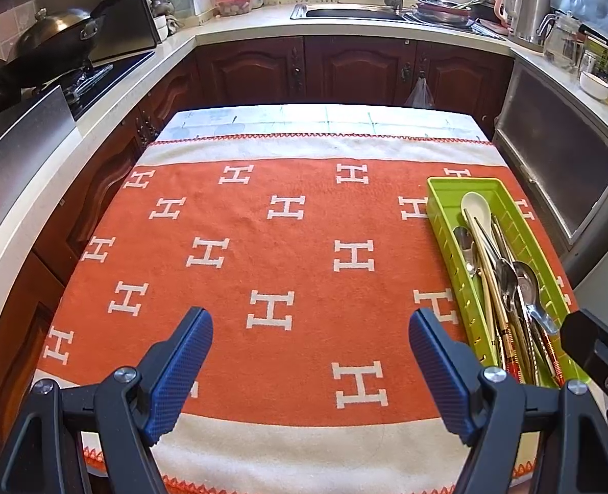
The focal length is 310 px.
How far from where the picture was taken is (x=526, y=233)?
317 millimetres

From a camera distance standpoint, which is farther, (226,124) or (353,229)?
(226,124)

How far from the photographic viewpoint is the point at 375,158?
0.478m

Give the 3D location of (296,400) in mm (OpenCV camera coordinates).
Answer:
(-8, 139, 261)

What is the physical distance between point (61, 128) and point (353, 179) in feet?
1.657

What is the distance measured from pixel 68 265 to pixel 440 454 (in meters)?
0.555

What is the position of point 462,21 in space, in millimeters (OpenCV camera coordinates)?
(604, -844, 854)

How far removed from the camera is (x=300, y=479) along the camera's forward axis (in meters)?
0.213

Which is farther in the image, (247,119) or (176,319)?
(247,119)

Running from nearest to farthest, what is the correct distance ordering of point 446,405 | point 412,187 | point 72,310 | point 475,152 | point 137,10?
point 446,405
point 72,310
point 412,187
point 475,152
point 137,10

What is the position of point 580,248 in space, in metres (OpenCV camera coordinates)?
(0.734, 0.022, 0.597)

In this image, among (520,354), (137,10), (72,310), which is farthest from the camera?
(137,10)

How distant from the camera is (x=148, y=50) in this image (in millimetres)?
724

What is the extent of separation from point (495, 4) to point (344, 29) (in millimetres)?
745

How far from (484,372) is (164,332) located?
1.015 ft

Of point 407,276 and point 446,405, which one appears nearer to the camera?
point 446,405

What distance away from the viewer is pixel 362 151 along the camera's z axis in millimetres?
490

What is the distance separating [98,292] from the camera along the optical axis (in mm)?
333

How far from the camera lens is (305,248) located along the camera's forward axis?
0.370m

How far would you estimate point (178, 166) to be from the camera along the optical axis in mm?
483

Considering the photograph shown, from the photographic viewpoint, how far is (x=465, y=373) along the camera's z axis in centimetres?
7.7

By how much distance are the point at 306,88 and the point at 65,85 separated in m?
0.748

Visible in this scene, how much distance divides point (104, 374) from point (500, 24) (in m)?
1.655
